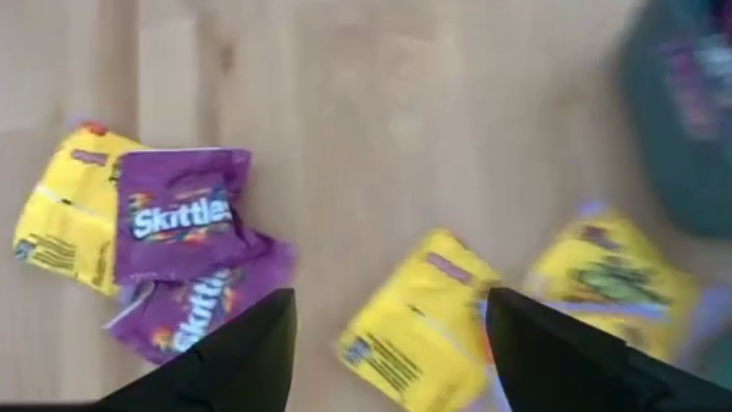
The gripper's vertical error to the purple packet seen at (172, 314), expressed in its own frame, is 6.9 cm down.
Seen from the wrist camera, the small yellow packet seen at (412, 340) is offset from the fingertips by 2.0 cm to the right.
As far as I can tell, the small yellow packet seen at (412, 340) is 22.0 cm from the camera.
Centering the tool tip on the purple packet seen at (172, 314) calls for a sideways translation of 9.9 cm to the left.
In the gripper's camera frame, the direction toward the small yellow packet seen at (412, 340) is down.
Looking down the gripper's axis, the fingertips are behind the purple packet seen at (172, 314) by 10.6 cm.
